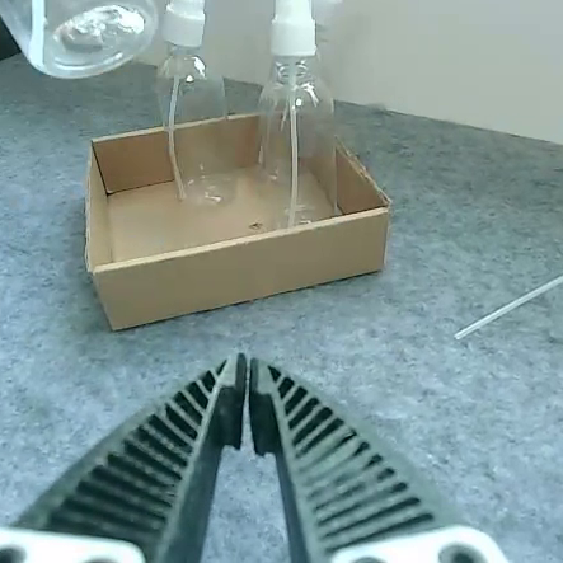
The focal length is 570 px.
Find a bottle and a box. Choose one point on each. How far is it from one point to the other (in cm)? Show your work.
Bottle: pixel (189, 89), depth ≈ 34.2 cm
Box: pixel (150, 277), depth ≈ 27.8 cm
Gap across the image ≈ 11.1 cm
Depth gap = 34.2 - 27.8 = 6.4 cm
Total distance = √(gap across the image² + depth gap²) = √(11.1² + 6.4²) = 12.8 cm
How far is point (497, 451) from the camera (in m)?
0.23
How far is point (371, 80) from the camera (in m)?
0.49
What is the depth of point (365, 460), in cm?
9.4
